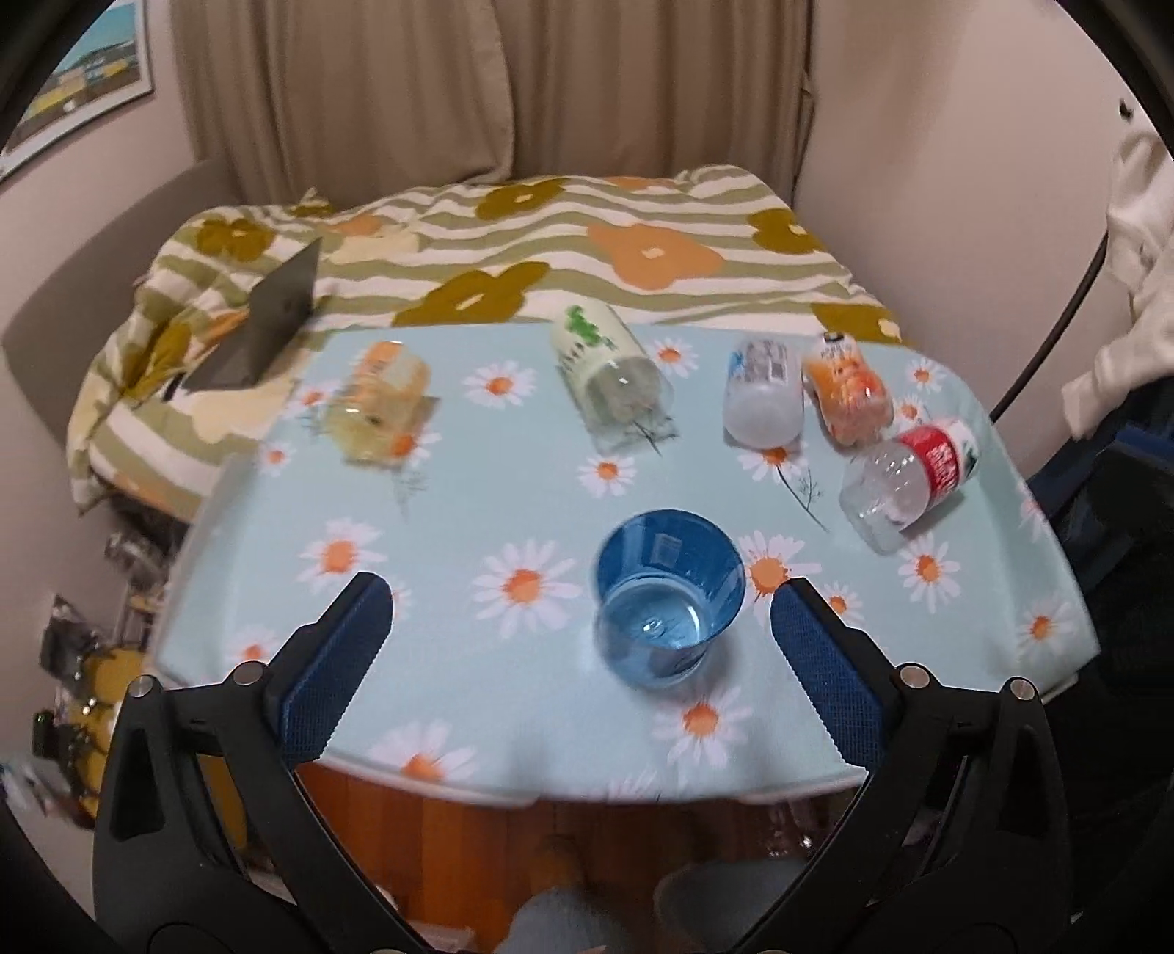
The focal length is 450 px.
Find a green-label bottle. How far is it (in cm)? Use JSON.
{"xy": [608, 374], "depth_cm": 30.4}
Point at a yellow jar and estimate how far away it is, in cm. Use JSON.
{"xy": [378, 400], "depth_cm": 29.9}
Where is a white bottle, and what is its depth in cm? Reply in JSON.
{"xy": [763, 392], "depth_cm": 29.3}
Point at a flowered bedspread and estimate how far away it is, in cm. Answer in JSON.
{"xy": [587, 249], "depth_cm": 85.1}
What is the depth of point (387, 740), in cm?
19.6
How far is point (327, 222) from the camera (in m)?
1.154
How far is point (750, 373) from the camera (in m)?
0.303
